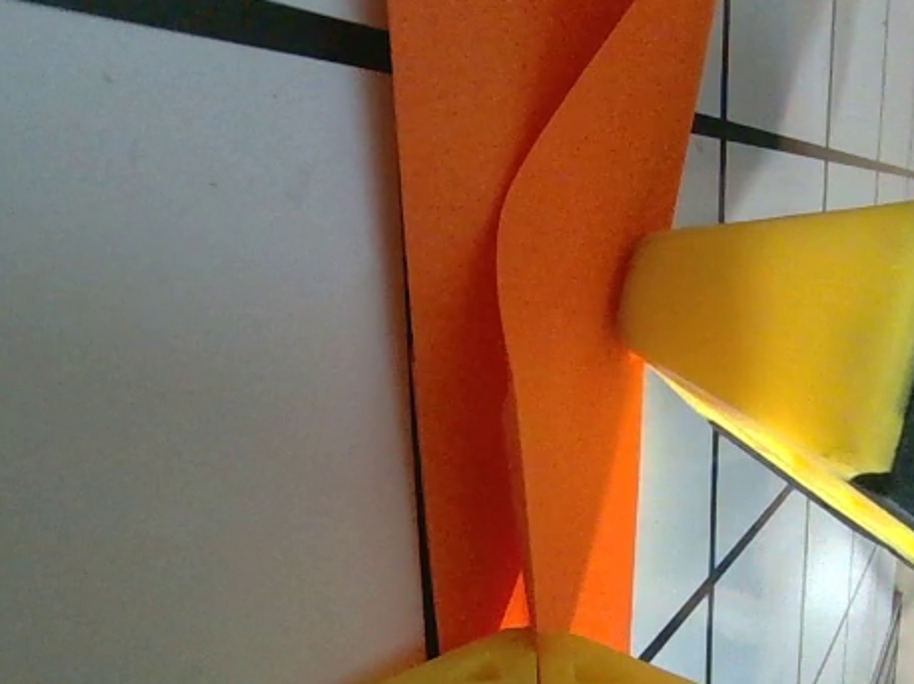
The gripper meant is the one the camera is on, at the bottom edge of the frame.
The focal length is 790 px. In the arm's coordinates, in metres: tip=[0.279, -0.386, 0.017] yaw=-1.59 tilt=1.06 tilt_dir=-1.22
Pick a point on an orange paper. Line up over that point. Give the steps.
Orange paper: at (549, 22)
Going straight down, the gripper lands at: (462, 652)
Offset right in the image ≈ 0.008 m
Offset up in the image ≈ 0.076 m
Image right, in the arm's axes = (cos(yaw), sin(yaw)) = (cos(-1.59), sin(-1.59)) = (-0.019, -1.000)
Image up, in the arm's axes = (-sin(yaw), cos(yaw)) = (1.000, -0.019)
Move = offset right × image right + offset up × image up = 0.008 × (-0.019, -1.000) + 0.076 × (1.000, -0.019) = (0.076, -0.009) m
Target = tip + move = (0.279, -0.386) + (0.076, -0.009) = (0.355, -0.395) m
Length of the move = √(0.076² + (-0.009)²) = 0.077 m
Lined up before the move (within 0.02 m)? 0.077 ≥ 0.02, so no
